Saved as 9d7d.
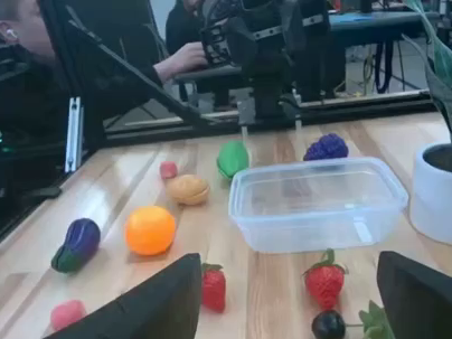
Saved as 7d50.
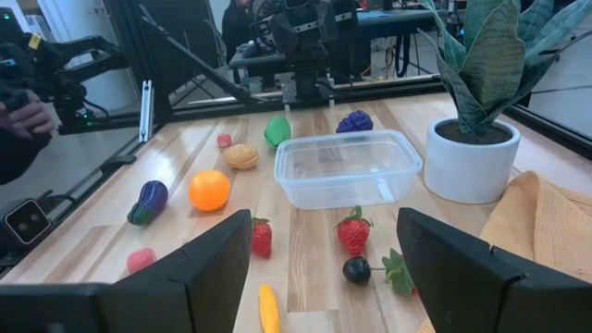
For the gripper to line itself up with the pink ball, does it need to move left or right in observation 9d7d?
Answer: left
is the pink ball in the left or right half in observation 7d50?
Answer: left
